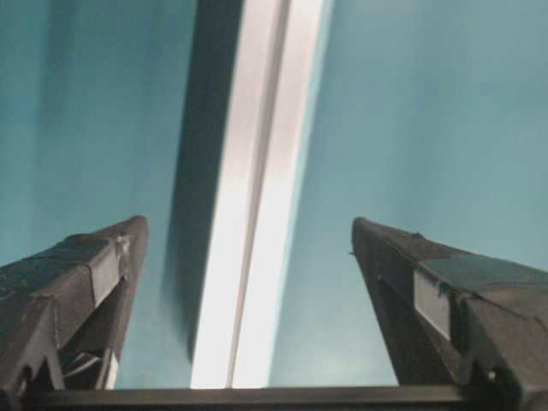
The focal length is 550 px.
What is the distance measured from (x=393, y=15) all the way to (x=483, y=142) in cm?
8.3

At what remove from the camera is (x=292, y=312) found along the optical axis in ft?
0.980

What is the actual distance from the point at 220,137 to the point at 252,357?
0.117 meters

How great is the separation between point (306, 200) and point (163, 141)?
8.2 cm

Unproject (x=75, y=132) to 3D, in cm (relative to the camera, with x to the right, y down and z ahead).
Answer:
(-9.7, -3.6, 28.1)

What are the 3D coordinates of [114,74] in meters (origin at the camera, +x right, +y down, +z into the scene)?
(-0.077, -0.066, 0.281)

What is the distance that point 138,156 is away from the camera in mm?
284

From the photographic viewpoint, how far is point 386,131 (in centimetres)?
29.2

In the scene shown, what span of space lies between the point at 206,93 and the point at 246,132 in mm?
30

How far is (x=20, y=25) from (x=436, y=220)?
24.2cm

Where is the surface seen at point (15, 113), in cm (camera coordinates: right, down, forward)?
(-12.7, -4.5, 27.8)

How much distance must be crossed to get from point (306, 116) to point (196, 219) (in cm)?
8.1

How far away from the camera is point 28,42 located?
27.7 centimetres

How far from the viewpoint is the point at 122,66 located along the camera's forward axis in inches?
11.05

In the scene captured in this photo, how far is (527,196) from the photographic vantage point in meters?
0.299

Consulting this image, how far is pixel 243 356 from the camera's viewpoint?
28.4cm

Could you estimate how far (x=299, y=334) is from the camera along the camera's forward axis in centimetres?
30.0

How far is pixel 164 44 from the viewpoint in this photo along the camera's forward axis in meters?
0.281
